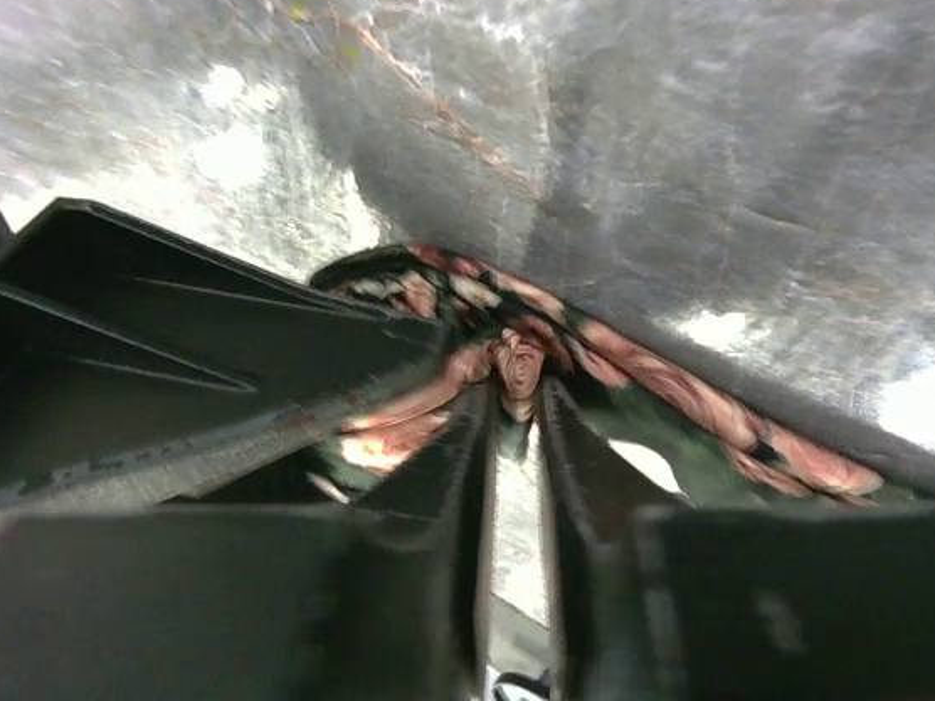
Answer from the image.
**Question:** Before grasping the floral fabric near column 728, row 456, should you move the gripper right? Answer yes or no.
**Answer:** yes

